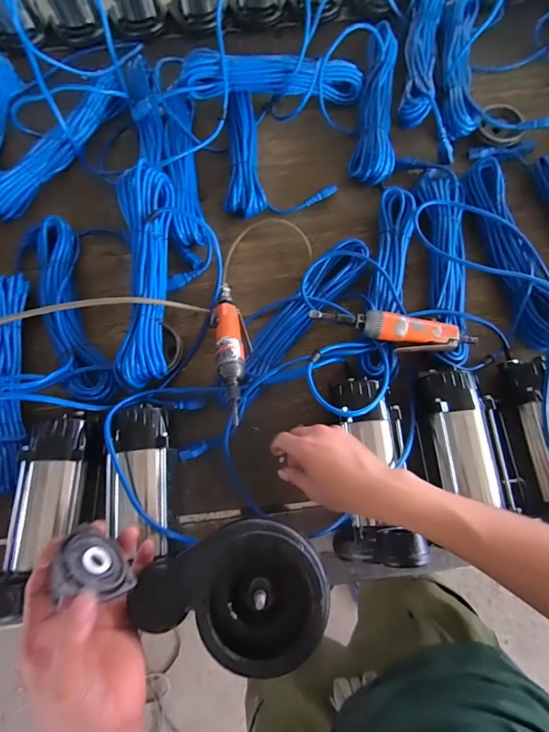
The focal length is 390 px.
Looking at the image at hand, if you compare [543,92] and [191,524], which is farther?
[543,92]

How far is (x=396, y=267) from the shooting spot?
65.0 centimetres

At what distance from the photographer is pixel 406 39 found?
0.820 metres

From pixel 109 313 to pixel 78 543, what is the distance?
45.6 cm

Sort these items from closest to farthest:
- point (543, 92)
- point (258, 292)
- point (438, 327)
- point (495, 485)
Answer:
point (495, 485) < point (438, 327) < point (258, 292) < point (543, 92)

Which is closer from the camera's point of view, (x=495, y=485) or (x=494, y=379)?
(x=495, y=485)

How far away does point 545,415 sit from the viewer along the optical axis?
0.520 metres

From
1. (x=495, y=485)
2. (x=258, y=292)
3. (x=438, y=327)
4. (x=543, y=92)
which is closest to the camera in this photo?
(x=495, y=485)

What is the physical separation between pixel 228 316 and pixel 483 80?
35.01 inches

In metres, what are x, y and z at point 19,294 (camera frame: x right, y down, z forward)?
(-0.423, -0.118, 0.646)

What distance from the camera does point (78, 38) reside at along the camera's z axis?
856mm

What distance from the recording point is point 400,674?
0.451 metres

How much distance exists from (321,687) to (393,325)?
51.2 cm

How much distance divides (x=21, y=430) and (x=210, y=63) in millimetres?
724

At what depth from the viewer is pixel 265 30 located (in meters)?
0.872

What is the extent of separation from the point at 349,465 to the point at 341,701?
1.013 feet

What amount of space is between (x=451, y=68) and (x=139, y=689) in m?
1.041

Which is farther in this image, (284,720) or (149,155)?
(149,155)

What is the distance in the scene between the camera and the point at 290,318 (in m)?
0.617

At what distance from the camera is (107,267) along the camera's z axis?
70.3 cm

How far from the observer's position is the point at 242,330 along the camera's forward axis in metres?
0.615

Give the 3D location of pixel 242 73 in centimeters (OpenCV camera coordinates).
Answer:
(-5.9, -54.9, 72.9)

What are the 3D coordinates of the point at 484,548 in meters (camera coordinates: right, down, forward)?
(0.177, 0.154, 0.329)
